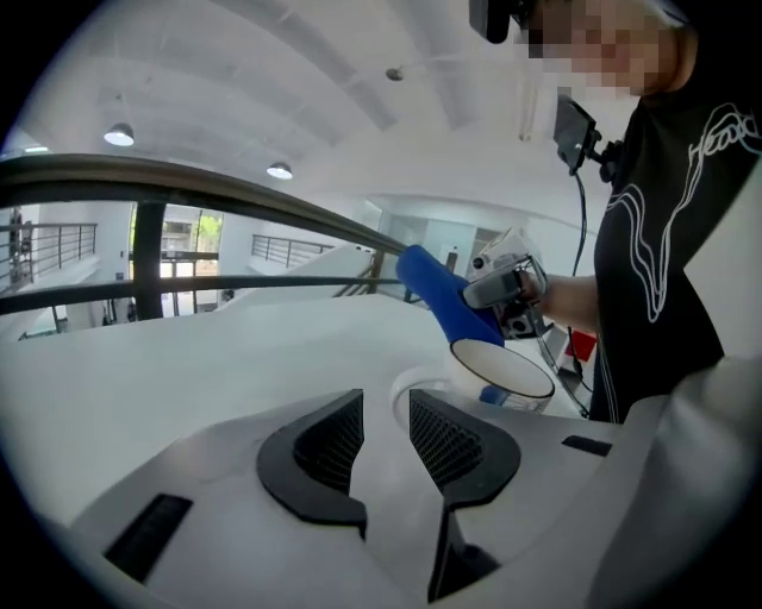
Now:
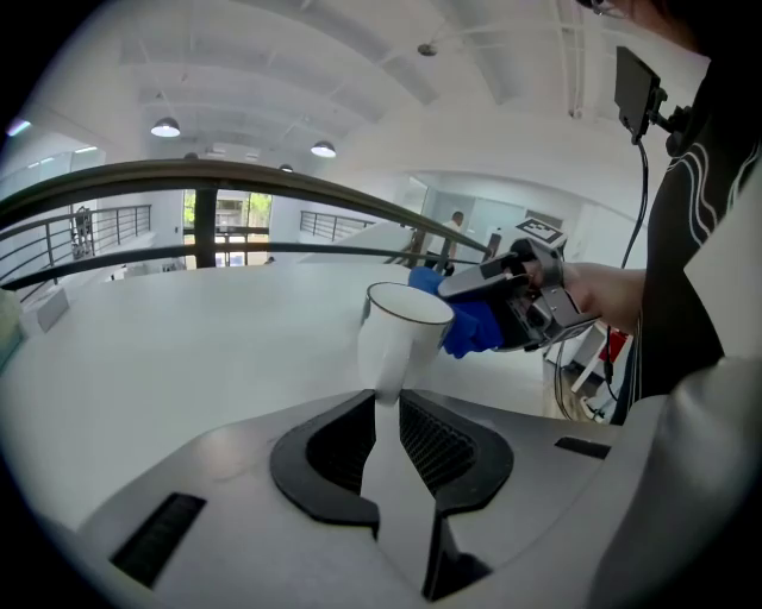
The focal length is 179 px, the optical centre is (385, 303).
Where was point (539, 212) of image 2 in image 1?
[490, 229]
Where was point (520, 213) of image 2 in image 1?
[472, 231]
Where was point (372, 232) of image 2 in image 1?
[330, 257]
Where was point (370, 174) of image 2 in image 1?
[327, 197]
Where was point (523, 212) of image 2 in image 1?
[474, 230]
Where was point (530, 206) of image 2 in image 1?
[480, 224]
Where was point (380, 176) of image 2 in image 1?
[336, 199]
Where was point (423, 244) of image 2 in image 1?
[381, 267]
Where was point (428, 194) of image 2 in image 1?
[382, 217]
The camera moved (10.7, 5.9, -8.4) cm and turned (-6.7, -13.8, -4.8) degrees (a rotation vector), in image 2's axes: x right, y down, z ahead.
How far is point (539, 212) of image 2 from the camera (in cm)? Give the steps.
In image 1: (490, 229)
Lens distortion: too large to triangulate
Depth ≈ 328.7 cm
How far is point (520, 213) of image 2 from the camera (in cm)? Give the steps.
In image 1: (472, 231)
Lens distortion: too large to triangulate
Depth ≈ 358.6 cm
